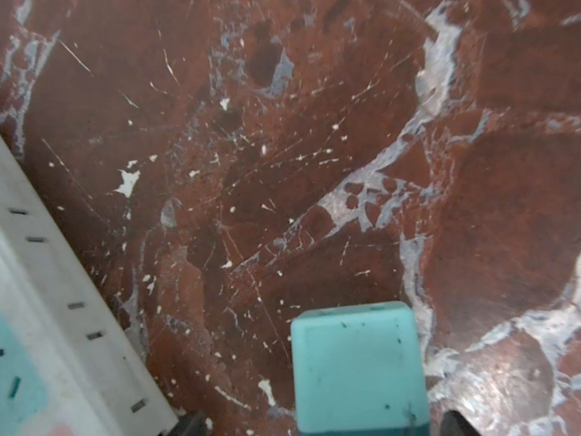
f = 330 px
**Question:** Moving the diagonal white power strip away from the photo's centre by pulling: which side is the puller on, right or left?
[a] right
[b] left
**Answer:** [b] left

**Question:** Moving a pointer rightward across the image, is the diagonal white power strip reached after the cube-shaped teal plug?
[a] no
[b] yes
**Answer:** [a] no

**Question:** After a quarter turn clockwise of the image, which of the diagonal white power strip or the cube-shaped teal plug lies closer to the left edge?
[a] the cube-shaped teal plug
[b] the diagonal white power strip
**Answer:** [a] the cube-shaped teal plug

